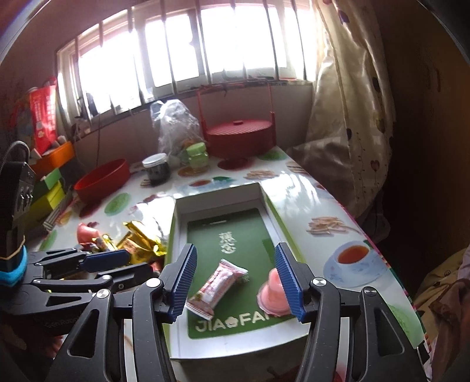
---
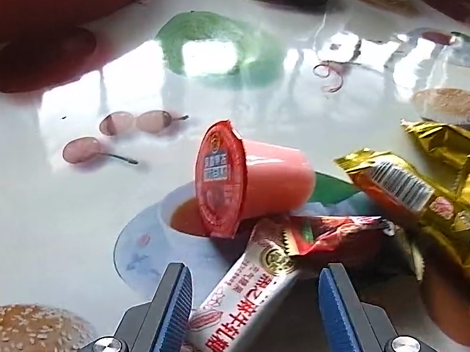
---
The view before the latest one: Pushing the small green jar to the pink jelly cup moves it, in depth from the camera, closer
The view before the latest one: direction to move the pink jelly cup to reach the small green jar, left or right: left
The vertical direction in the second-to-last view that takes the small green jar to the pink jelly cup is down.
